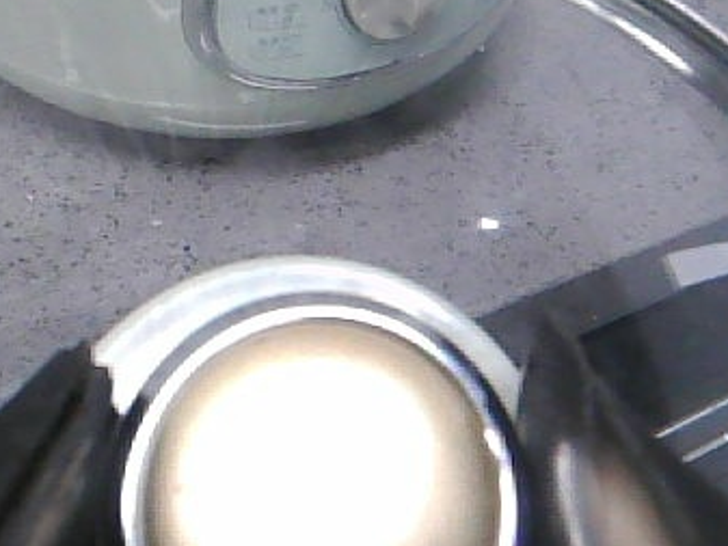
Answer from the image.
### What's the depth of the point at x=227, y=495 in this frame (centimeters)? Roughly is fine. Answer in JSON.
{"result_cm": 11}

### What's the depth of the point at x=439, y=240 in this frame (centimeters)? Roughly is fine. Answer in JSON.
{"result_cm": 37}

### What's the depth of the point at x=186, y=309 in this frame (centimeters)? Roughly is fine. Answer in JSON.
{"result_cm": 12}

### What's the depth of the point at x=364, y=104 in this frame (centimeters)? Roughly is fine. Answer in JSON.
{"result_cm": 36}

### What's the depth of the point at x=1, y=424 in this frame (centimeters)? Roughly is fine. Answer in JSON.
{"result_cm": 10}

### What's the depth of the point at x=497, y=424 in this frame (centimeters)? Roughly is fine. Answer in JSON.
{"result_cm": 11}

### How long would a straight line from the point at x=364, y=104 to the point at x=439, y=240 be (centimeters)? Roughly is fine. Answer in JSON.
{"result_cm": 5}

